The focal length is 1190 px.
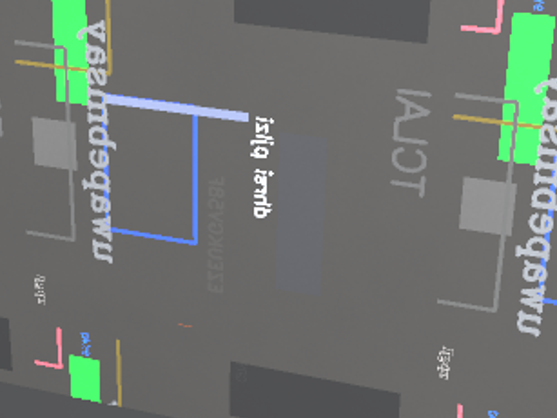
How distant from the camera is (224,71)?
9.02 inches

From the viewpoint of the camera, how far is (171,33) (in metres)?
0.23

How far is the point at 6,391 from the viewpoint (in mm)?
280

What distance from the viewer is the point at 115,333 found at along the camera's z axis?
0.26 meters
